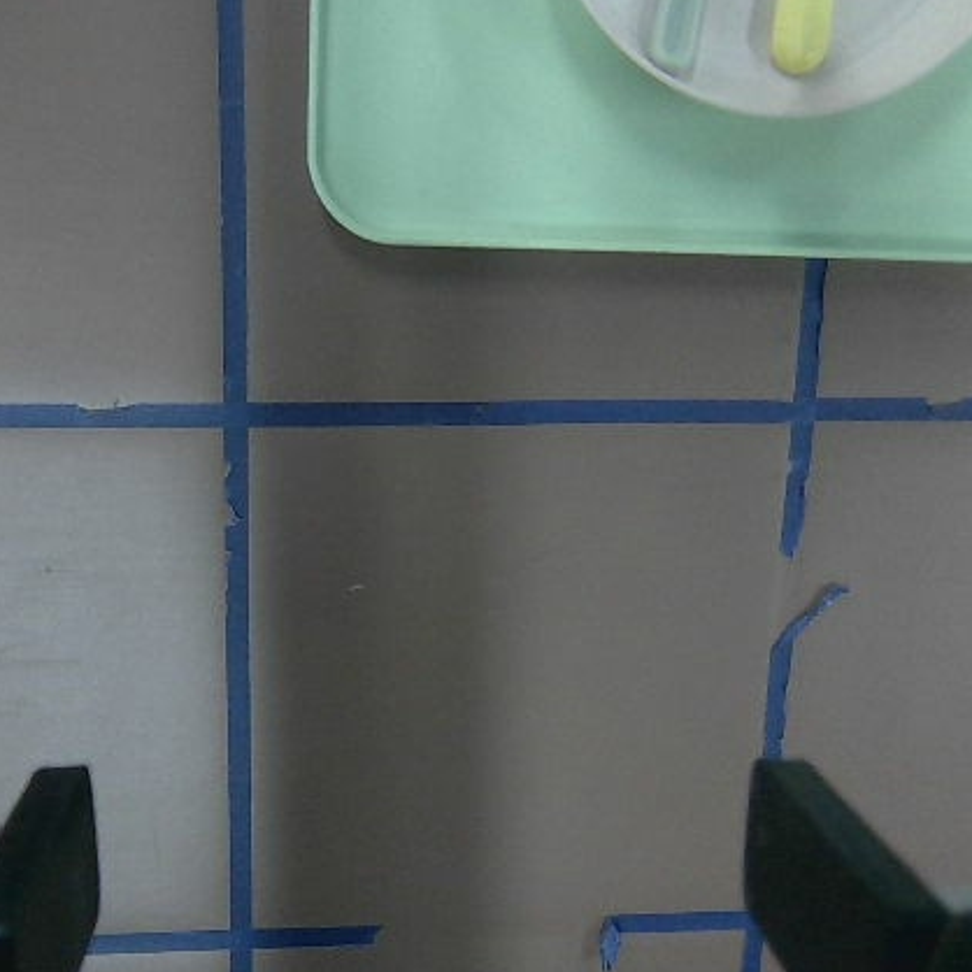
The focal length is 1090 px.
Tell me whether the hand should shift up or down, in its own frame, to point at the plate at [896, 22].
up

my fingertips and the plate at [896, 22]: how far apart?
0.399 m

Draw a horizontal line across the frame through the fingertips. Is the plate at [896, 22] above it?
yes

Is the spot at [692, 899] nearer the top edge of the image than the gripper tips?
no

